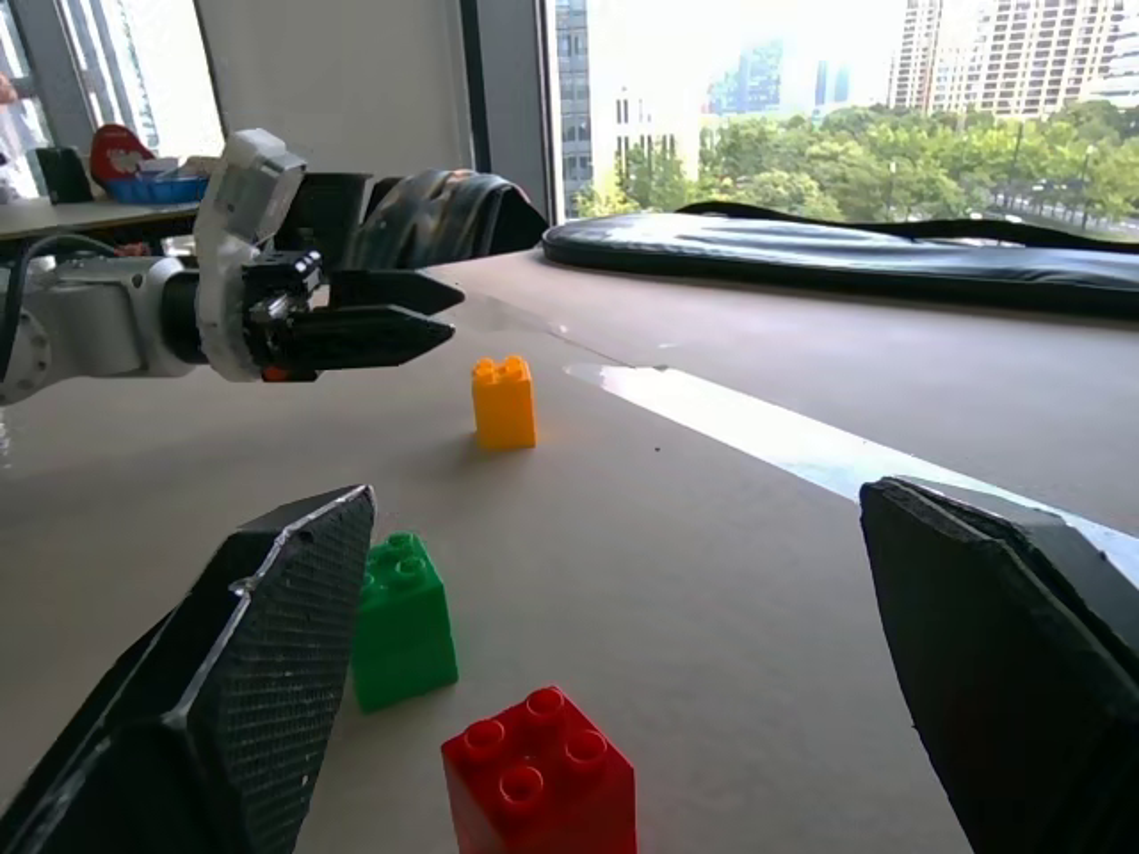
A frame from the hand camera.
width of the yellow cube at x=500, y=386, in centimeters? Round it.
3 cm

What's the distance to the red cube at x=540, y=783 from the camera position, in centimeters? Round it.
14 cm

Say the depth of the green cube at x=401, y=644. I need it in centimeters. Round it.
21 cm

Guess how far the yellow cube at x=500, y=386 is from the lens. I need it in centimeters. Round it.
35 cm

